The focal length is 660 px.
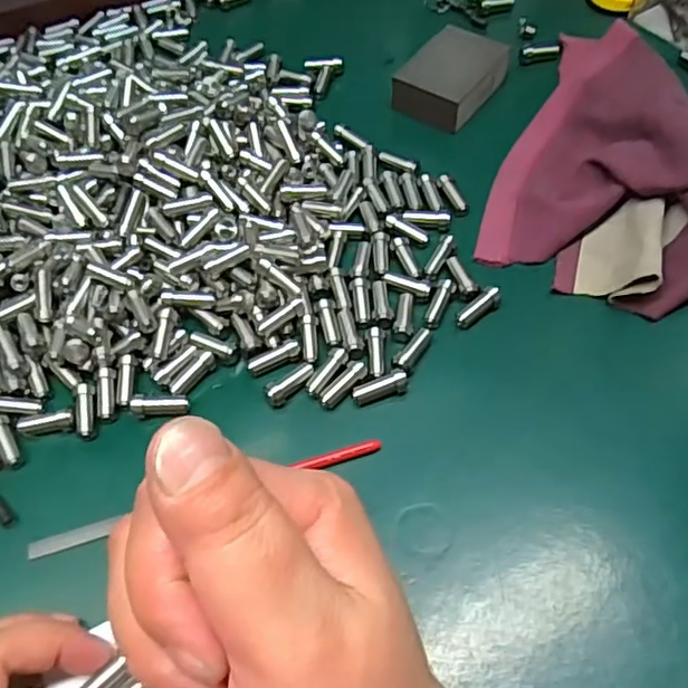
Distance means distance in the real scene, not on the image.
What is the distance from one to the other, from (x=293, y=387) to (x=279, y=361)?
0.018 meters

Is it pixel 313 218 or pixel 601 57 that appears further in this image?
pixel 601 57

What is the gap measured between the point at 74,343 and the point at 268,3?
0.352 metres

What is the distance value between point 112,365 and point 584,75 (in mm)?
353

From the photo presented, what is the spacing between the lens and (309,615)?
0.131m

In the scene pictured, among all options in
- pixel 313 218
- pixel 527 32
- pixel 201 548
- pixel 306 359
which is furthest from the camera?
pixel 527 32

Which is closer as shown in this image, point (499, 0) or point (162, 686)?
point (162, 686)

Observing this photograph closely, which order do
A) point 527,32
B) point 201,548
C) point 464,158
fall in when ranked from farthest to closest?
point 527,32, point 464,158, point 201,548

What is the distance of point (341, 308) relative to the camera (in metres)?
0.347

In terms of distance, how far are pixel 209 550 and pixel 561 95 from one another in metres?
0.405

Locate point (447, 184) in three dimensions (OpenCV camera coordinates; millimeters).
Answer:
(61, -95, 392)

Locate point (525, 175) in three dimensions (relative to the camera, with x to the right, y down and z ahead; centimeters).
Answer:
(11.0, -10.2, 39.9)

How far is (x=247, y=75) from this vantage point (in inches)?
18.09

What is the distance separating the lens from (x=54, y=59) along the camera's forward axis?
0.482 m

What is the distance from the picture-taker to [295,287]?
0.345 metres

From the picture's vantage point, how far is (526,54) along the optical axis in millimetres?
464

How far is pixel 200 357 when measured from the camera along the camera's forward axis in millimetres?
331

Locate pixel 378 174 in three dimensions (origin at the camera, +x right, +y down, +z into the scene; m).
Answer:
(0.021, -0.103, 0.402)

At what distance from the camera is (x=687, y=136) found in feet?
1.182

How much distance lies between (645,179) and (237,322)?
235mm

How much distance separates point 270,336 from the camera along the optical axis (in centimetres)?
33.8

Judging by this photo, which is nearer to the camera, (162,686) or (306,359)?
(162,686)

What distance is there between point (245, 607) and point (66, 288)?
10.32 inches
